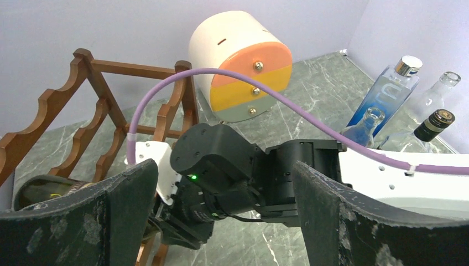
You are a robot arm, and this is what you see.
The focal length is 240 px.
Question: Quick one: in the image, is the gold-labelled bottle at (402, 141) down or up from the labelled bottle at (396, 82)?
[A] up [B] down
Answer: B

Question: Alignment check: must the gold-labelled bottle at (402, 141) move left or right in the picture to be in line with the fixed gripper?
[A] left [B] right
Answer: A

Question: State which way the labelled bottle at (396, 82) must move sideways for it to be horizontally centred in the photo.
[A] right [B] left
Answer: B

